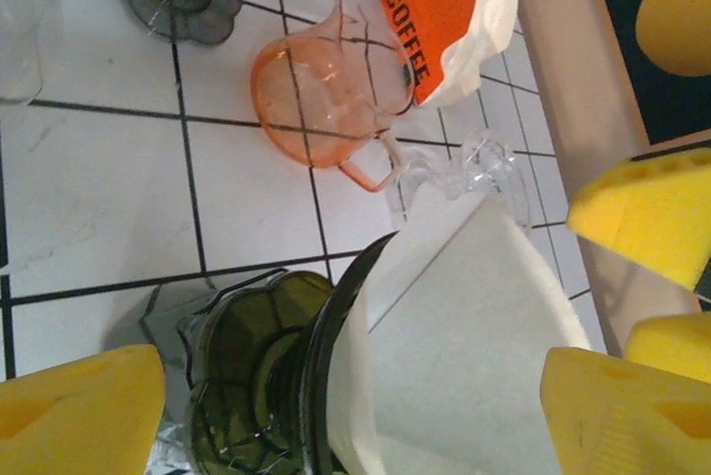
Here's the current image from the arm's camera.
fingers to the orange pitcher how far ~0.340 meters.
